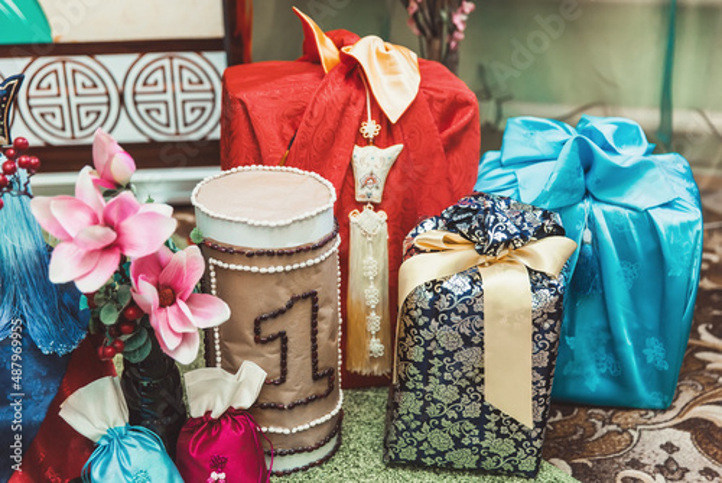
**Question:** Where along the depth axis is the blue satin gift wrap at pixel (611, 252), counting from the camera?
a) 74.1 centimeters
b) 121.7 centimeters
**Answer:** b

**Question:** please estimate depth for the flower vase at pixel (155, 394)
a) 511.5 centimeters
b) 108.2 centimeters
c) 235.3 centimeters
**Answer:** b

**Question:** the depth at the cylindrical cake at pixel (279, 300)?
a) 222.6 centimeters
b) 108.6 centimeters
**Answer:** b

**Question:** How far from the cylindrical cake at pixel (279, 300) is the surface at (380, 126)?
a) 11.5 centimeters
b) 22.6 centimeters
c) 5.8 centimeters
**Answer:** b

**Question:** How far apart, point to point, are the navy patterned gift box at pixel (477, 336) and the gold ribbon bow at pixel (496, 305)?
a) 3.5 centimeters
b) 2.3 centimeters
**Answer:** a

